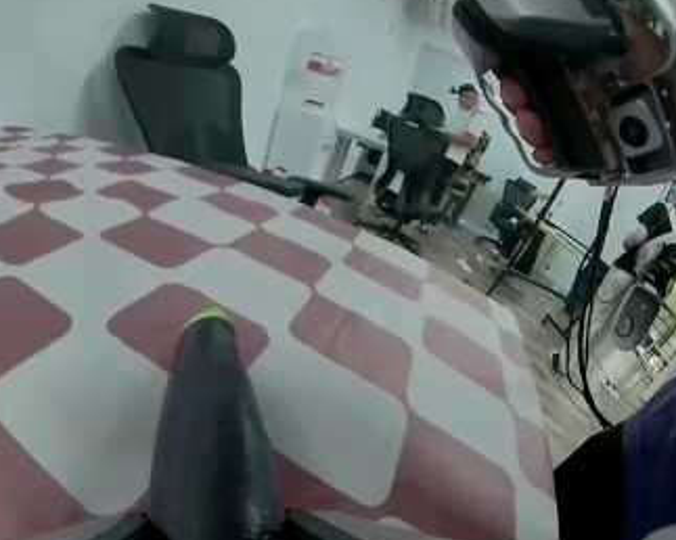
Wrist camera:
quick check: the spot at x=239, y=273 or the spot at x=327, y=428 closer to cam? The spot at x=327, y=428
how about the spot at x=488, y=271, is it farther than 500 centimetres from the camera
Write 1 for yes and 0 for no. 0
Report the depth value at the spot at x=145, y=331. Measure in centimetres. Approx. 14.5 centimetres
